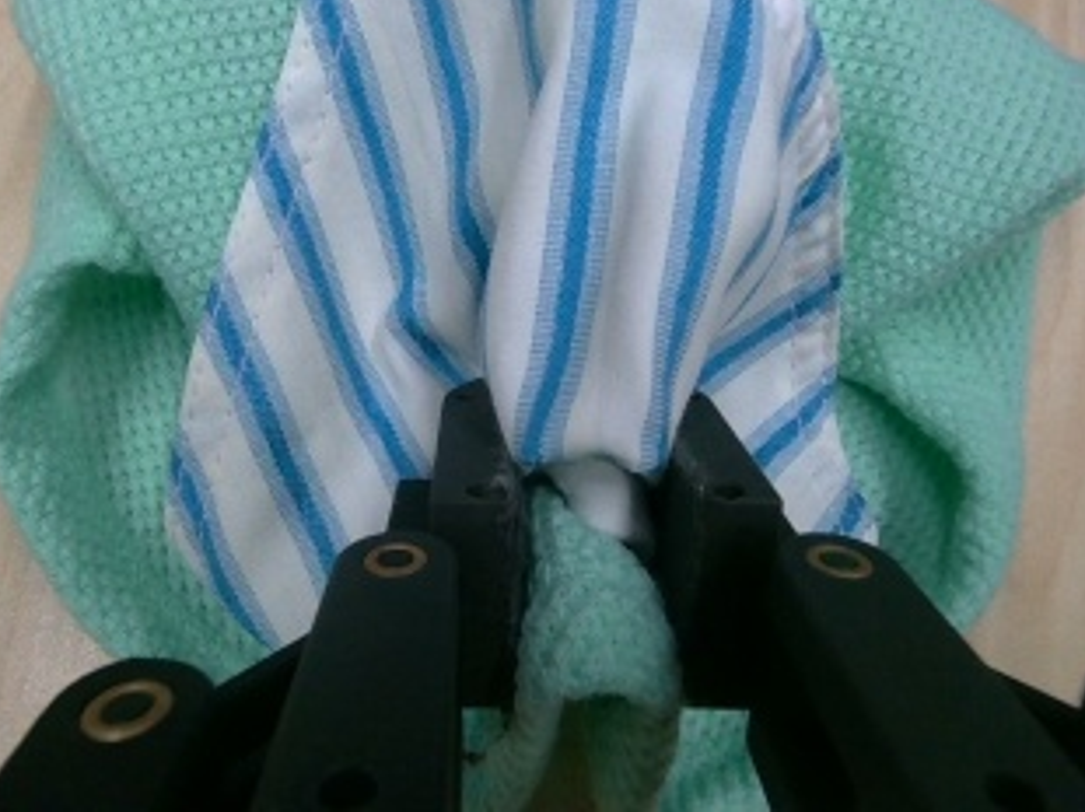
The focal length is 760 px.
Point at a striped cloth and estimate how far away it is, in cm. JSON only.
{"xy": [537, 211], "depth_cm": 8.2}
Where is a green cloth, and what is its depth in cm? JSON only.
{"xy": [992, 124], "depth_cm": 10.6}
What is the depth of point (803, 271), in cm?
9.8
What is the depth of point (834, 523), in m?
0.09
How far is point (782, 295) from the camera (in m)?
0.10
